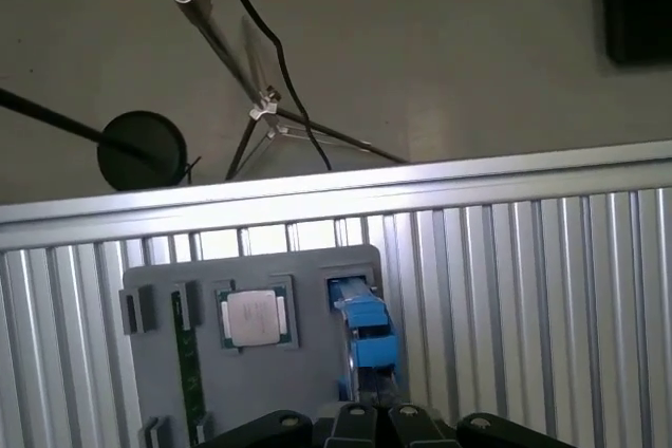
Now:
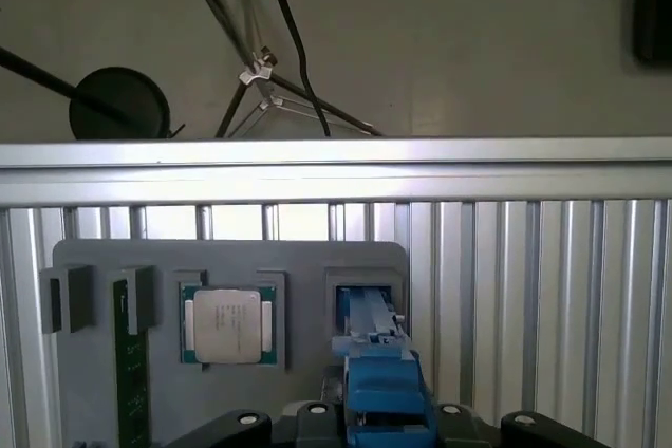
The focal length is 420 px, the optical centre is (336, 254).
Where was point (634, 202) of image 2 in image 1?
[564, 199]
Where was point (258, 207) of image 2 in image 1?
[275, 228]
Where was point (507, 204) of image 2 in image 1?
[467, 209]
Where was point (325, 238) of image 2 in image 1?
[328, 247]
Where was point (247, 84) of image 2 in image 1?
[257, 119]
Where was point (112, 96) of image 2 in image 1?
[134, 138]
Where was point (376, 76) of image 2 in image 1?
[371, 97]
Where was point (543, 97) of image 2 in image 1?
[530, 102]
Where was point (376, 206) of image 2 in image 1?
[369, 218]
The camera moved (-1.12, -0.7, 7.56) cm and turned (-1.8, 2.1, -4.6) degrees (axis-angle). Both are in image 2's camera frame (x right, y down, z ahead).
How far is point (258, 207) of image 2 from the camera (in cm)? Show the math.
Match in image 1: (275, 228)
Lens distortion: small
Without the rotation = (275, 228) rotated by (1.8, -2.1, 4.6) degrees = (262, 209)
Parallax in x = 262 - 258 = 4 px, too small to triangulate
Depth ~ 25.0 cm
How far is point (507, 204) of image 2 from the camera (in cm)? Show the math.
Match in image 1: (467, 209)
Lens distortion: small
Without the rotation = (467, 209) rotated by (1.8, -2.1, 4.6) degrees = (454, 206)
Parallax in x = 454 - 507 = -53 px
Pixels from centre = 454 - 336 = 118 px
Depth = (focal length * move right - pixels from centre * move ahead) / parallax = (420 * (-1.12) - 118 * 7.56) / (-53) = (-470.4 - 892.08) / (-53) = -1362.48 / (-53) = 25.7 cm
